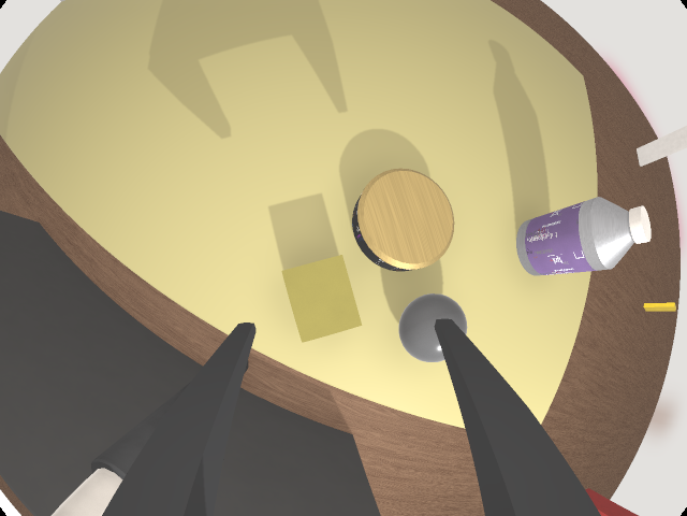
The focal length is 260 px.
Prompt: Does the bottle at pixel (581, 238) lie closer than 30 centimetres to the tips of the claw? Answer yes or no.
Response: Yes.

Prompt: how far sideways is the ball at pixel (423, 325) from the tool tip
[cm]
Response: Right: 5.7 centimetres.

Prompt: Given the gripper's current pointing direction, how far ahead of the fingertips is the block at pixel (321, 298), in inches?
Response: 2.3 inches.

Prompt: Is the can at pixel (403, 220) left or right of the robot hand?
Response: Right.

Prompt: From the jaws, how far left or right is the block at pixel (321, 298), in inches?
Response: Left: 0.6 inches.

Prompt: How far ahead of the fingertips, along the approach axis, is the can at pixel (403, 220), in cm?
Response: 9.8 centimetres.

